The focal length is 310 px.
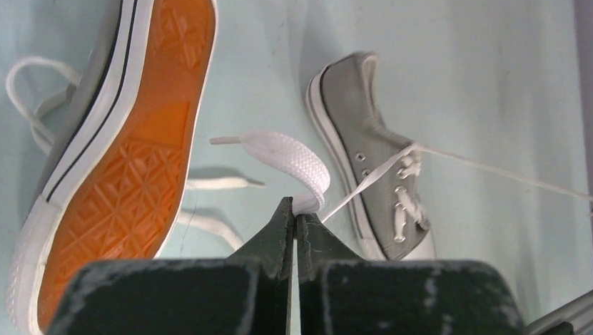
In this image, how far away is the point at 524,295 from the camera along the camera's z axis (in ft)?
1.54

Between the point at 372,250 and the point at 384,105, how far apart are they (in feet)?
0.54

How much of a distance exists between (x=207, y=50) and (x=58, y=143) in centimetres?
11.7

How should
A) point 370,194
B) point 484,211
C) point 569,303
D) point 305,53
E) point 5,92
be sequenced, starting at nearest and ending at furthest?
point 5,92 < point 370,194 < point 305,53 < point 484,211 < point 569,303

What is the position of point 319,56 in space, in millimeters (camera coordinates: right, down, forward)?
(24, -116, 318)

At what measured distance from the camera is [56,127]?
212 mm

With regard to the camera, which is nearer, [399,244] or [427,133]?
[399,244]

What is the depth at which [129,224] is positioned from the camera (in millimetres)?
198

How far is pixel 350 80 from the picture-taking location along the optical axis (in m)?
0.26

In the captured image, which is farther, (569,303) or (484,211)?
(569,303)

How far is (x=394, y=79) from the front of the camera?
36.4 centimetres

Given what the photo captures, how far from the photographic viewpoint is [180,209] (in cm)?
24.1

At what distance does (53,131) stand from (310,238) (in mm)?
212

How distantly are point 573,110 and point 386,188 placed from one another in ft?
1.75

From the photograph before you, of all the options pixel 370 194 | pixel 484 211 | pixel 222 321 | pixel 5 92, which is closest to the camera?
pixel 222 321

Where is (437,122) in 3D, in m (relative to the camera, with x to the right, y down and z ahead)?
(0.183, -0.059, 0.394)

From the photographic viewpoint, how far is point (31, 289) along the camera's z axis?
158mm

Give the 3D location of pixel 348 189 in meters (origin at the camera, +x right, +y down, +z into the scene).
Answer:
(0.054, 0.023, 0.319)

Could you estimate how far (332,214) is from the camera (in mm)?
319

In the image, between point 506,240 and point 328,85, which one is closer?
point 328,85

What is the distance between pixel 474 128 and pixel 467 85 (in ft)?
0.20

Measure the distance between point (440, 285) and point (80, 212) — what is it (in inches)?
7.52

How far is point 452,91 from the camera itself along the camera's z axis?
0.41 m
